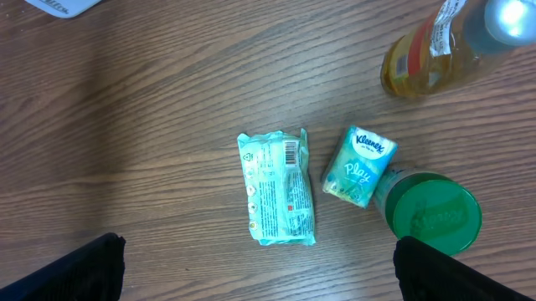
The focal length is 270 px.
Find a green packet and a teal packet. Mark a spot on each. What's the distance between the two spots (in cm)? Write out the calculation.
Green packet: pixel (274, 151), depth ≈ 29.3 cm
Teal packet: pixel (365, 150), depth ≈ 26.8 cm
Offset across the image ≈ 9.0 cm
Depth offset = 29.3 - 26.8 = 2.5 cm
Straight-line distance = √(offset across the image² + depth offset²) = √(9.0² + 2.5²) = 9.3 cm
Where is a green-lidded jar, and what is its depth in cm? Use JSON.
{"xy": [429, 208], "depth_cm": 21.3}
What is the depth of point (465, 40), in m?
0.147
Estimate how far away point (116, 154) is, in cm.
34.8
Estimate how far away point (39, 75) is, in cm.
35.3
